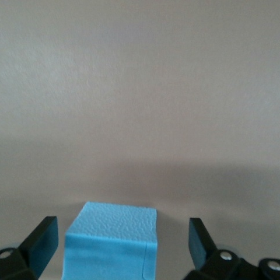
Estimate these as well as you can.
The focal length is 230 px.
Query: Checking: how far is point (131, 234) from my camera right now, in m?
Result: It's 0.145 m away.
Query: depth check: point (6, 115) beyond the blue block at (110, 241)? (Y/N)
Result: Y
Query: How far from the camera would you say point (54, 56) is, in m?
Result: Depth: 0.186 m.
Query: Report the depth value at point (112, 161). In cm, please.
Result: Looks like 19.0 cm.
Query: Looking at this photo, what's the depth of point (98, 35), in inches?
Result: Maybe 7.3 in.
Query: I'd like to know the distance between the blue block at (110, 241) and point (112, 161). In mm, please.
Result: Around 69 mm.
